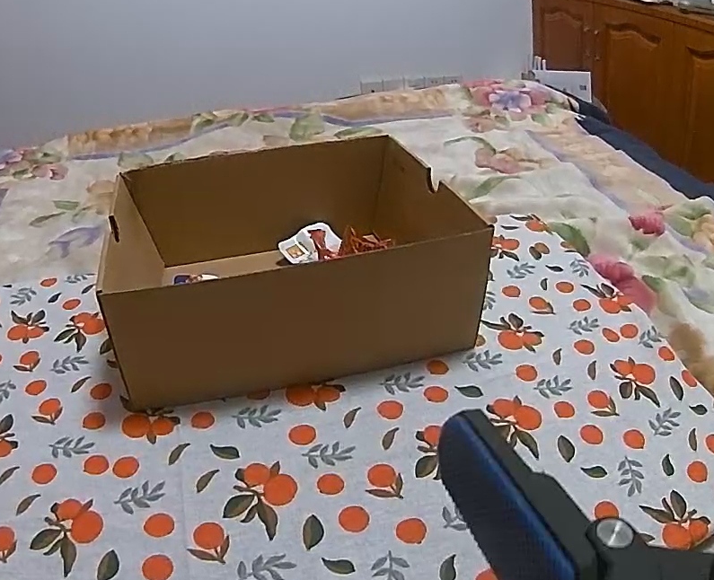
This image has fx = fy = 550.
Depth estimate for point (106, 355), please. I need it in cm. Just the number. 48.2
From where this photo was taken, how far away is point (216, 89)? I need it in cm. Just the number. 180.1
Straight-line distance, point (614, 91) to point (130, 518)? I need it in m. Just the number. 1.901
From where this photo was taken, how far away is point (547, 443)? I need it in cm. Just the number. 41.1
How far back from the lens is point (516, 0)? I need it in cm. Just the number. 194.5
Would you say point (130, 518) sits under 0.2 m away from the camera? nope
